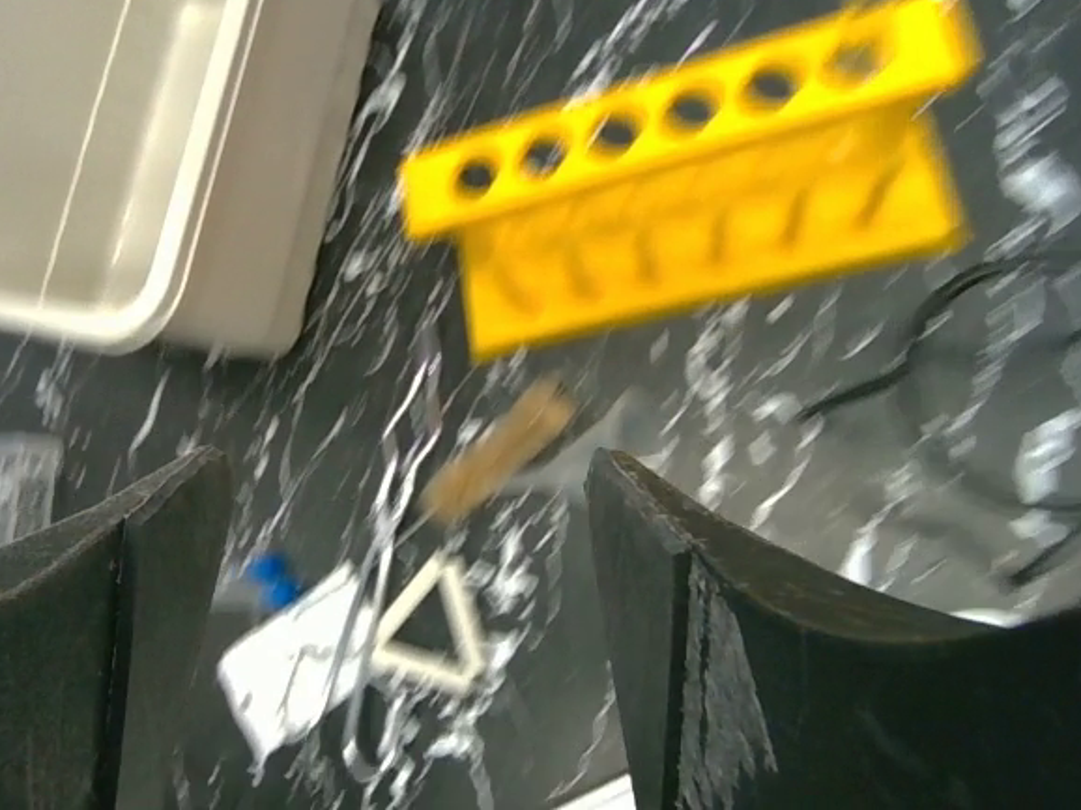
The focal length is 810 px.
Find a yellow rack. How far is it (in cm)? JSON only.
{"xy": [700, 165], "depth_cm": 35.0}
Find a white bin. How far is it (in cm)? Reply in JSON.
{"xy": [120, 137], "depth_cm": 54.8}
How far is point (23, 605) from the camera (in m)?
0.078
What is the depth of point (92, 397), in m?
0.541
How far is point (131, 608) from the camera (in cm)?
10.0
